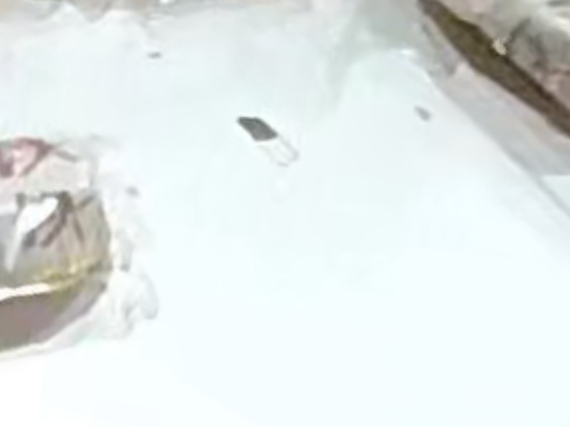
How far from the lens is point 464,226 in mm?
646

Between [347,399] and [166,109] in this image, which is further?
[166,109]

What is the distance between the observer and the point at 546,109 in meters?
0.69

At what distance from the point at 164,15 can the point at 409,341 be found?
0.23 metres

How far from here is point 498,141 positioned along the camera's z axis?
0.68 metres

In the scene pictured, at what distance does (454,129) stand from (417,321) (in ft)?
0.39

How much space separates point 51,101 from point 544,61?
24.0 centimetres

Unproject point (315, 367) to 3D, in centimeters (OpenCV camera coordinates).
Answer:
(1.2, 6.4, 58.5)

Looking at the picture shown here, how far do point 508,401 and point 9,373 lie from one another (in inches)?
8.09

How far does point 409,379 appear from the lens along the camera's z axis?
0.59 metres

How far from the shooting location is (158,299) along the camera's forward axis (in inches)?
23.35

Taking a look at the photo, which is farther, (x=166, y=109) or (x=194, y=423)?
(x=166, y=109)

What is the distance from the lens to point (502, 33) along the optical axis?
702 millimetres

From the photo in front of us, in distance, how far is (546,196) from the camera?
0.66 m

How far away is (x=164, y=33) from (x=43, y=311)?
19.7 centimetres

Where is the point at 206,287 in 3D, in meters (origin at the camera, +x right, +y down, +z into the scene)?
(-0.034, 0.032, 0.603)

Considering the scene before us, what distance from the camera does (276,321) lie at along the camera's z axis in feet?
1.96

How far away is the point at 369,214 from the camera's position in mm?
646

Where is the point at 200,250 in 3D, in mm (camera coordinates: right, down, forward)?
(-37, 16, 615)

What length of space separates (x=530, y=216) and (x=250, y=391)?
0.547 feet
